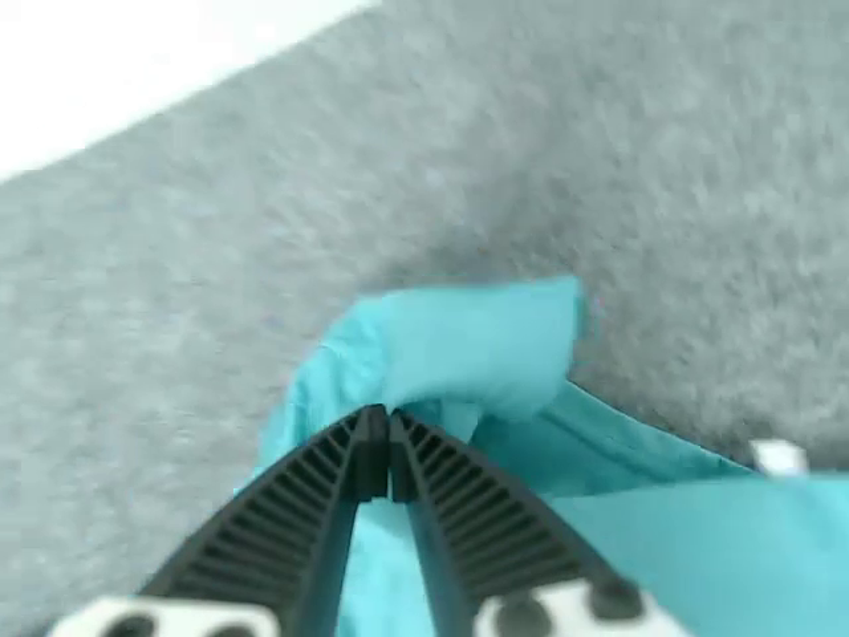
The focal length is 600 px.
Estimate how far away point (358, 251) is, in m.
0.27
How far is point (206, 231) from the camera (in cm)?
28.2
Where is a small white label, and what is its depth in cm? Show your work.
Position in the image: (778, 458)
Endpoints: (754, 457), (805, 457)
Apparent size = 805 - 754 = 51 px
True size: about 1.8 cm
Depth = focal length * true size / apparent size = 600 * 1.8 / 51 = 21.2 cm
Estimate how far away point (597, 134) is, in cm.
26.0
